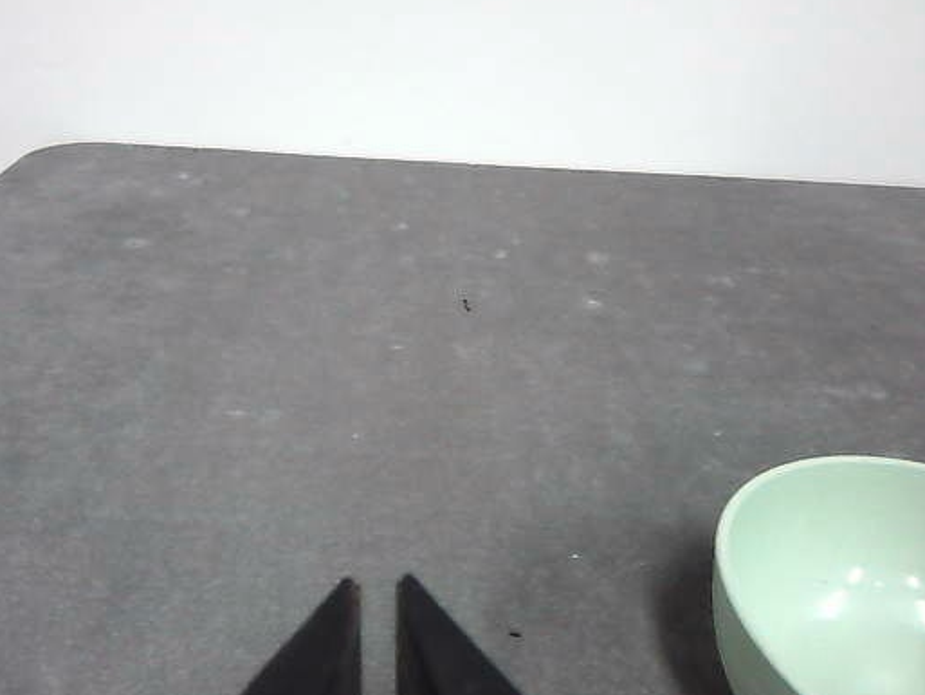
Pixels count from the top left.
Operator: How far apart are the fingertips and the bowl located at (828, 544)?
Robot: 8.1 in
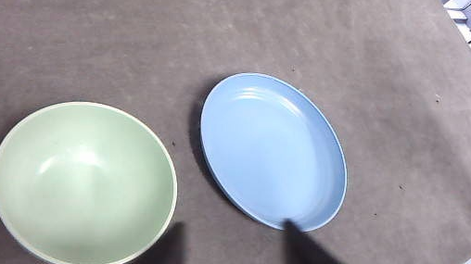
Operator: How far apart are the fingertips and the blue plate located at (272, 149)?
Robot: 15.0 in
